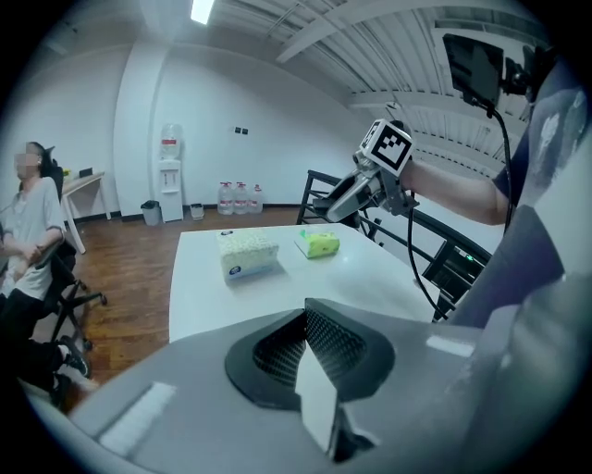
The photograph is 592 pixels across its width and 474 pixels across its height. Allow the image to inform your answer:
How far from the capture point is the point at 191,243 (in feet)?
1.180

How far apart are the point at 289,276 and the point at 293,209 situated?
2.818 metres

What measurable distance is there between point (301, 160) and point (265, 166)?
76.4cm

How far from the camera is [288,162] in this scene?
2530 millimetres

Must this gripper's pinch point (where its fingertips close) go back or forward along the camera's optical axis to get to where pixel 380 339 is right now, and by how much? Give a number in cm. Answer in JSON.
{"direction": "back", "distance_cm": 4.7}

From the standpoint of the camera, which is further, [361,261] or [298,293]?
[361,261]

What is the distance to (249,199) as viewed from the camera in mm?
2329

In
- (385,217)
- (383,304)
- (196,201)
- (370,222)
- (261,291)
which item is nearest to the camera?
(261,291)

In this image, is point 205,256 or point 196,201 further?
point 196,201

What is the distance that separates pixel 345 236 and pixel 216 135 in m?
2.350

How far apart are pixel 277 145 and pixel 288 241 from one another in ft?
7.971

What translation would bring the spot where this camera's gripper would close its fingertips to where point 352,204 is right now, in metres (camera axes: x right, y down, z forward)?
(0.081, -0.104, 0.114)

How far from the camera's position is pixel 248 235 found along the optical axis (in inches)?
12.63

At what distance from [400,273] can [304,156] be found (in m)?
2.790

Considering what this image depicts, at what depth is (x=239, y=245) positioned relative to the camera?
0.284 m

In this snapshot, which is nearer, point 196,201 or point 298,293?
point 298,293

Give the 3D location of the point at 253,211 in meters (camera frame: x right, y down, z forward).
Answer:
(-0.841, -0.420, 2.481)

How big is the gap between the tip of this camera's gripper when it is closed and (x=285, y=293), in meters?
0.214

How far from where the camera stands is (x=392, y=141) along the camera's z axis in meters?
0.160

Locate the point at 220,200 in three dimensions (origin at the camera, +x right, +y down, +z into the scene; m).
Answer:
(-1.292, -0.555, 2.078)

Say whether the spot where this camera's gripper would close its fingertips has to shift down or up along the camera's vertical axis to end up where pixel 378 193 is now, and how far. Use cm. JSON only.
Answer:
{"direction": "up", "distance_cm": 12.8}

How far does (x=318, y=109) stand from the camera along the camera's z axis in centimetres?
223.1

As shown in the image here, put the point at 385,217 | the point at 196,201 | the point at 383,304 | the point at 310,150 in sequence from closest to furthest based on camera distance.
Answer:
1. the point at 383,304
2. the point at 196,201
3. the point at 310,150
4. the point at 385,217

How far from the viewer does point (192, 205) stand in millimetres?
1815

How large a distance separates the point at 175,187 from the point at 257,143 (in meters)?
1.458

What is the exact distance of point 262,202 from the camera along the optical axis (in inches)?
97.23

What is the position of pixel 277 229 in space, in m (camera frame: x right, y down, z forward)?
(-0.088, -0.021, 0.558)
